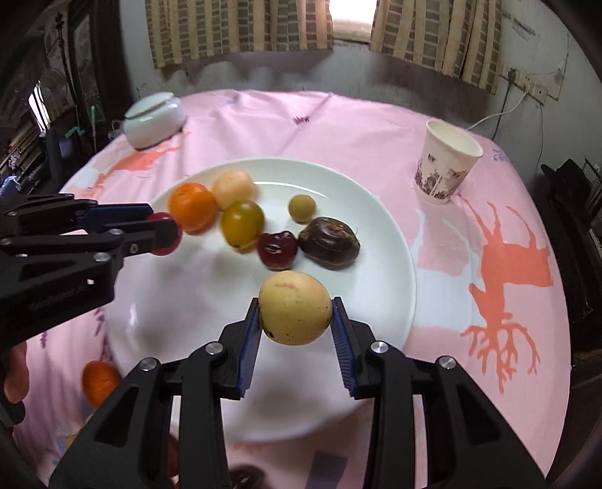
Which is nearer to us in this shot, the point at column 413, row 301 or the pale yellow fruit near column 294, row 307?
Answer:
The pale yellow fruit near column 294, row 307
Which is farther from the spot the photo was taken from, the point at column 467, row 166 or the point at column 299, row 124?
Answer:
The point at column 299, row 124
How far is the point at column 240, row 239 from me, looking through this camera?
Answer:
Roughly 18.3 centimetres
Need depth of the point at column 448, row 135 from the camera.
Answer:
Roughly 20.5 centimetres
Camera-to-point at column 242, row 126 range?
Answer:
Roughly 35.2 centimetres
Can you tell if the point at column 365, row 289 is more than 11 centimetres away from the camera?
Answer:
Yes
